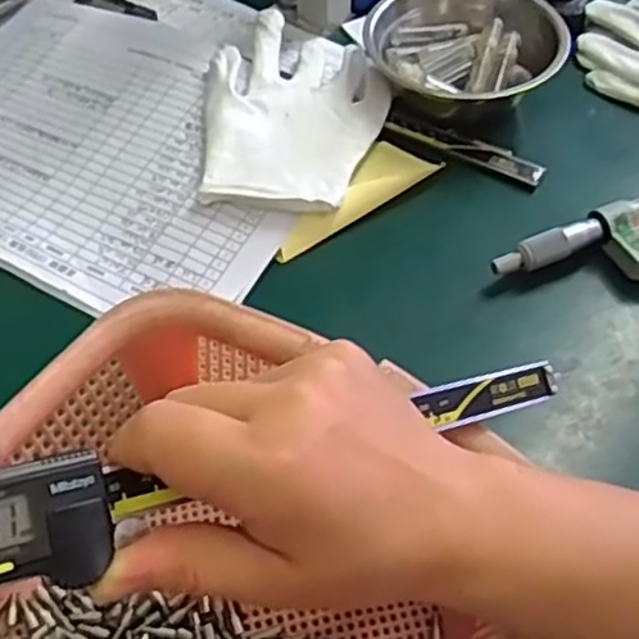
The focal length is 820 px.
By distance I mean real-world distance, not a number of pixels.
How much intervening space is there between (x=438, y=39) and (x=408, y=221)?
0.556 feet

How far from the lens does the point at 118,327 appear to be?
352 millimetres

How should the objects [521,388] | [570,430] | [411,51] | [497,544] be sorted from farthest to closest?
[411,51] > [570,430] > [521,388] > [497,544]

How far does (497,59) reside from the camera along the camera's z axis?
539mm

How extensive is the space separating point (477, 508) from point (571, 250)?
0.825 ft

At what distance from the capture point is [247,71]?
1.801 feet

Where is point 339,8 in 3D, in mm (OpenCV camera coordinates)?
(15, -234, 609)

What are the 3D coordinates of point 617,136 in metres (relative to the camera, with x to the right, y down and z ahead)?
(0.196, -0.121, 0.539)

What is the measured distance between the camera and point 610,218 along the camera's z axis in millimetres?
471

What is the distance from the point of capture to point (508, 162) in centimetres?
52.3

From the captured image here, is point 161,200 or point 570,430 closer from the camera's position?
point 570,430

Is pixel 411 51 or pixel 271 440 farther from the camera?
pixel 411 51

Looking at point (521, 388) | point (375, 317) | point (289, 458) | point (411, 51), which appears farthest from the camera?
point (411, 51)

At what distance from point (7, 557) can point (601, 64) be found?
1.710 feet

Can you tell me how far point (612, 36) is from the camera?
59.7cm

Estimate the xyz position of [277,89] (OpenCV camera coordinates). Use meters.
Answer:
(-0.028, -0.153, 0.541)

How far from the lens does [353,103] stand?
0.56m

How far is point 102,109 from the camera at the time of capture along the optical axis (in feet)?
1.81

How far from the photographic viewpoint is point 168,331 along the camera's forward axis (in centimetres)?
35.9

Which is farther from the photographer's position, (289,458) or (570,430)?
(570,430)

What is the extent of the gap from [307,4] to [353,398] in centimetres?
44.3

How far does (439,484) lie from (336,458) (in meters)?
0.04

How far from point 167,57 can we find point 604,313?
340 mm
